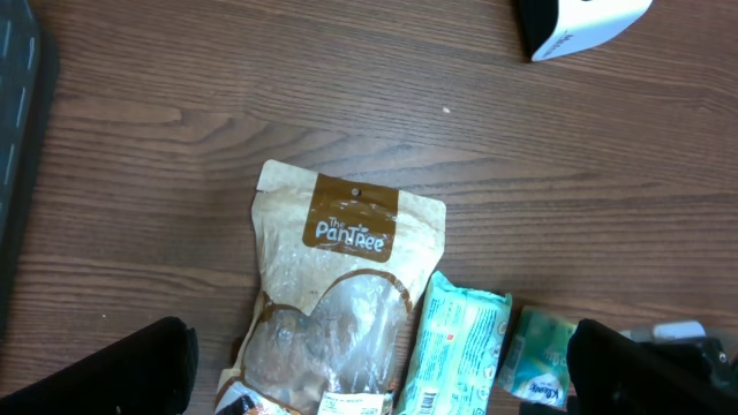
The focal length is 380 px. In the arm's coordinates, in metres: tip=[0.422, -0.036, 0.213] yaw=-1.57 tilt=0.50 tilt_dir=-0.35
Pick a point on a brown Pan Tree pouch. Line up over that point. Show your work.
Brown Pan Tree pouch: at (352, 235)
Where the gripper would land: (324, 256)
Offset right in the picture ≈ 0.022 m
Offset up in the picture ≈ 0.015 m
Picture right, in the arm's axes = (cos(yaw), sin(yaw)) = (cos(-1.57), sin(-1.57)) = (0.001, -1.000)
Picture up, in the arm's axes = (-sin(yaw), cos(yaw)) = (1.000, 0.001)
Move = offset right * picture right + offset up * picture up = 0.022 * (0.001, -1.000) + 0.015 * (1.000, 0.001) = (0.015, -0.022) m
Target = tip + move = (0.422, -0.036) + (0.015, -0.022) = (0.437, -0.058) m
Distance to move = sqrt(0.015^2 + (-0.022)^2) = 0.027 m
Already lined up (within 0.02 m)? 0.027 >= 0.02, so no
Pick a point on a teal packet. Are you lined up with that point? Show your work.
Teal packet: at (465, 317)
Where the gripper would land: (324, 256)
Offset right in the picture ≈ 0.115 m
Offset up in the picture ≈ -0.052 m
Picture right, in the arm's axes = (cos(yaw), sin(yaw)) = (cos(-1.57), sin(-1.57)) = (0.001, -1.000)
Picture up, in the arm's axes = (-sin(yaw), cos(yaw)) = (1.000, 0.001)
Move = offset right * picture right + offset up * picture up = 0.115 * (0.001, -1.000) + (-0.052) * (1.000, 0.001) = (-0.052, -0.115) m
Target = tip + move = (0.422, -0.036) + (-0.052, -0.115) = (0.370, -0.151) m
Distance to move = sqrt((-0.052)^2 + (-0.115)^2) = 0.126 m
Lined up (within 0.02 m)? 0.126 >= 0.02, so no
